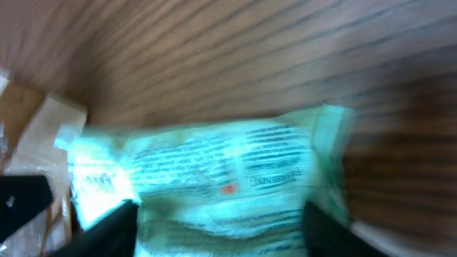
How much lateral travel brings the tool tip in line with the green packet? Measure in cm. Digits only. Positive means right.
-0.2

Please estimate how far the green packet lies ahead of the gripper tips along its pointing axis. Measure in cm. Digits only.
1.0

I'm the arm. In my wrist camera, how far is the green packet above or below where I'm pointing? Measure in cm. Digits only. Count up as positive.
+0.9

